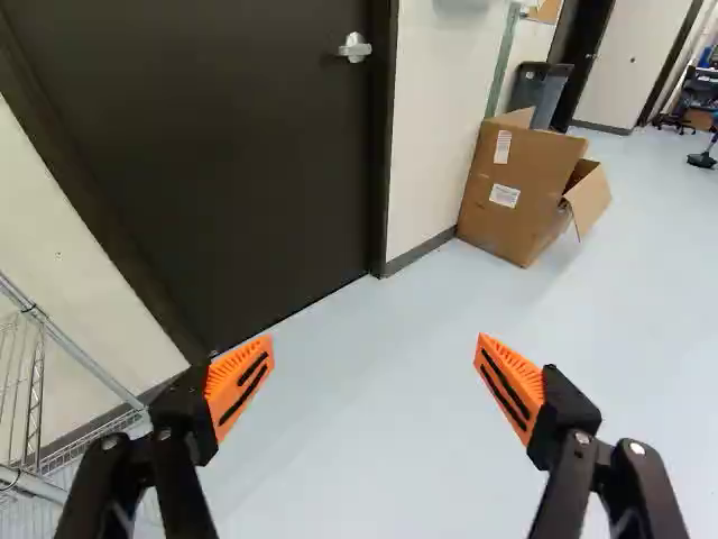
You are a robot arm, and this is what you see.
pixel (x=617, y=101) depth beyond pixel (x=618, y=188) - 44.7 inches
door position in the image - (x=213, y=145)
